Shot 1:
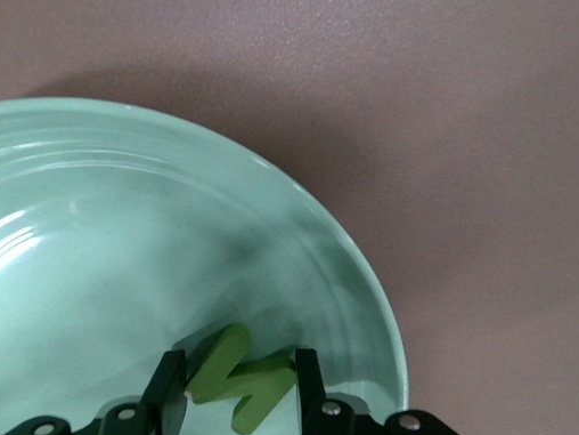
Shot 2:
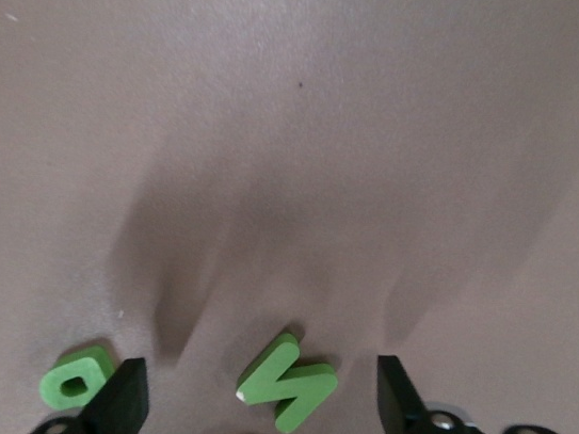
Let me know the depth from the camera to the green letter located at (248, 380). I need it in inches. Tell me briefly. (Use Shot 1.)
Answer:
5.8 inches.
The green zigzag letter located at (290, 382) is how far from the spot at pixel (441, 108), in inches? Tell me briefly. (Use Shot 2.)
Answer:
~4.7 inches
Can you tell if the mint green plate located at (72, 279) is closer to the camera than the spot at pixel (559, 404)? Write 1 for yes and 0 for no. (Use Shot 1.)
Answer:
1
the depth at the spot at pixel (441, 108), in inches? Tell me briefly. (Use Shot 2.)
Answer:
Close to 5.9 inches.
